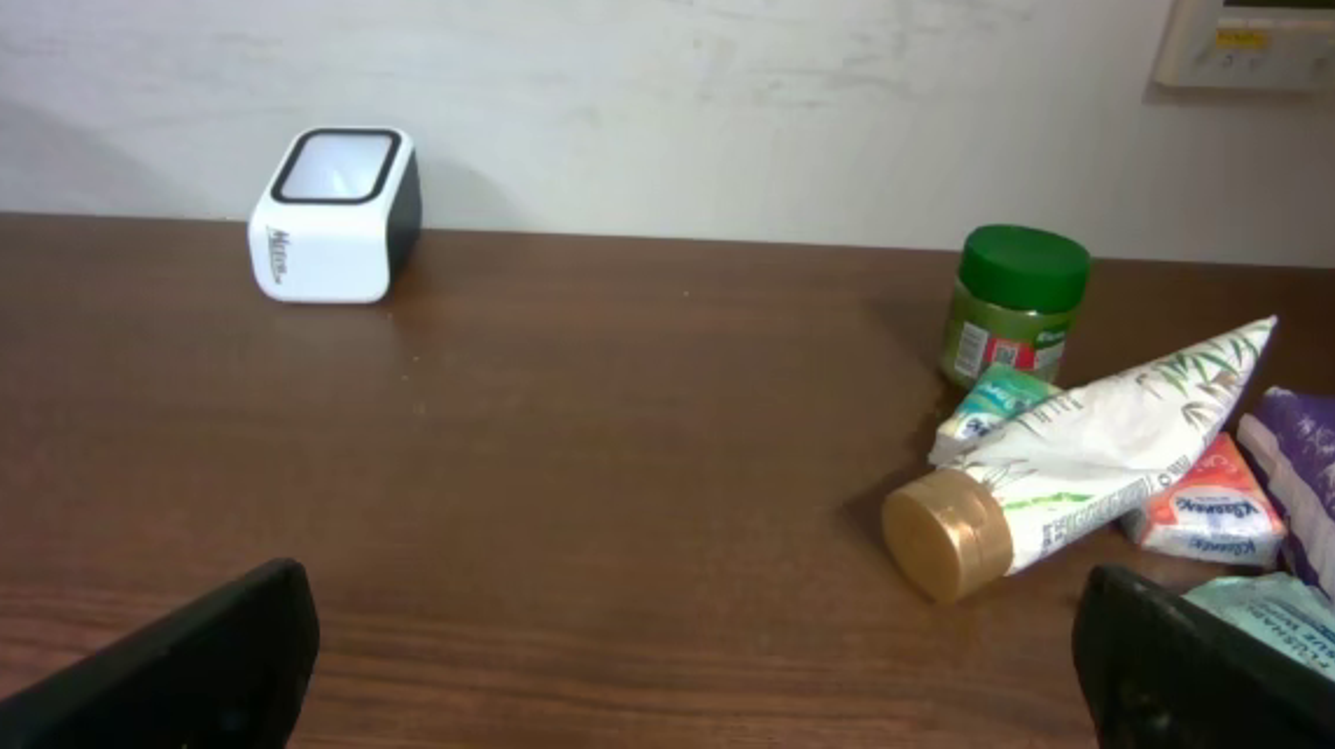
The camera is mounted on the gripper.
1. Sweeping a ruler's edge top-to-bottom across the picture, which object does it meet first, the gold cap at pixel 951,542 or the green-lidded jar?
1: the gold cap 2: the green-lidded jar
2: the green-lidded jar
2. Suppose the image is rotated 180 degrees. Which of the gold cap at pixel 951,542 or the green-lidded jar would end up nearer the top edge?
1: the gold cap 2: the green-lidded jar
1: the gold cap
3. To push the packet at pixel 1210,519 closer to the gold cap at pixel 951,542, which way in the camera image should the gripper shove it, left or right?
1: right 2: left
2: left
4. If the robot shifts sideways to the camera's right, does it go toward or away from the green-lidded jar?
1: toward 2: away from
1: toward
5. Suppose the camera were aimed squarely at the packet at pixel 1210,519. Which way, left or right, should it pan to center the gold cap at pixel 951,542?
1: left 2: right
1: left
